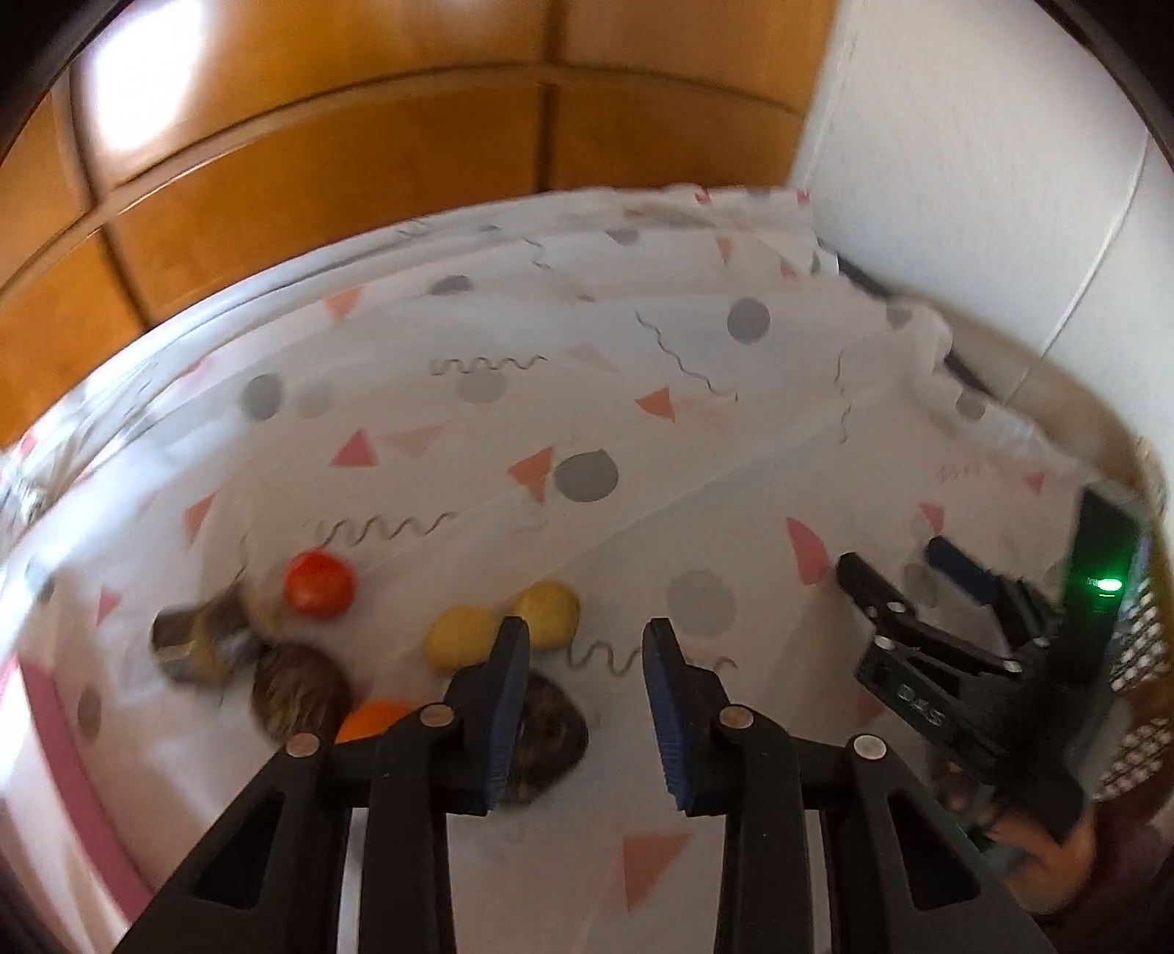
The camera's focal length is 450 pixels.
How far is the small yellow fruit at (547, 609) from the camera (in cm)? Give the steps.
Actual span ≈ 2.5 cm
Edges: (534, 584), (567, 645)
Apparent span = √((567 - 534)² + (645 - 584)²) = 69 px
Depth = focal length · actual span / apparent span = 450 · 2.5 / 69 = 16.3 cm
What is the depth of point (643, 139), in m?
0.341
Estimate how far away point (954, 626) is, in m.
0.184
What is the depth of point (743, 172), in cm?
42.5
